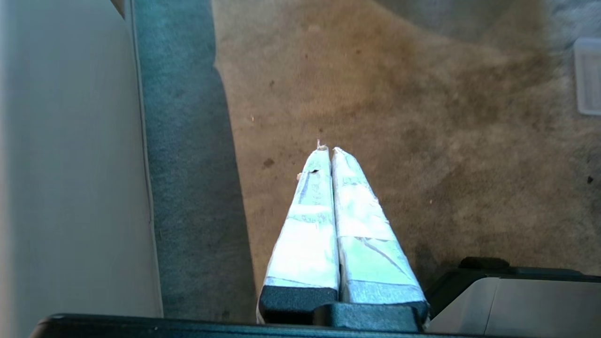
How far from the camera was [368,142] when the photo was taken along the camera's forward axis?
68.9 cm

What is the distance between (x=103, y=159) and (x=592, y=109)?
97.2cm

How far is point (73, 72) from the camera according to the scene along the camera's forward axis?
0.367 metres

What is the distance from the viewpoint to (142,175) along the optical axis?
1.670 feet

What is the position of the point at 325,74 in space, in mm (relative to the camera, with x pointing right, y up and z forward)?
(61, 238, 716)

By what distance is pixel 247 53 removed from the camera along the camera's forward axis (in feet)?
2.394

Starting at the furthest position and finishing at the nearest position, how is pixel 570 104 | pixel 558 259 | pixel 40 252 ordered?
pixel 570 104 > pixel 558 259 > pixel 40 252

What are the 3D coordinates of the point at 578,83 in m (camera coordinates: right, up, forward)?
(0.640, 0.212, 0.695)

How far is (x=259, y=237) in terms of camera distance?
0.663 metres

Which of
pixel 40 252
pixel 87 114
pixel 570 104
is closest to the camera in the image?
pixel 40 252

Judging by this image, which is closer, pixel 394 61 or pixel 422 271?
pixel 422 271

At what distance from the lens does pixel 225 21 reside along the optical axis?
0.744m

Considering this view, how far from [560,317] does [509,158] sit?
383mm

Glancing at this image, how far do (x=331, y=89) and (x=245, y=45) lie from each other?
9.18 inches

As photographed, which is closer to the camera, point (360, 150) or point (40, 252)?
point (40, 252)

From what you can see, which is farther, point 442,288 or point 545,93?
point 545,93

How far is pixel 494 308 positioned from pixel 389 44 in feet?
1.929

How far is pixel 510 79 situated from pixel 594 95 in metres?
0.186

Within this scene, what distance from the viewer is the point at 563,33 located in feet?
2.351

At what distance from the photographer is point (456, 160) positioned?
677 millimetres

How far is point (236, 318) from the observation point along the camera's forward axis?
636 mm

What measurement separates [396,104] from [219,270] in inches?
21.24

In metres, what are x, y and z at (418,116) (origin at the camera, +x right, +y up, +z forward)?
(0.272, 0.136, 0.695)
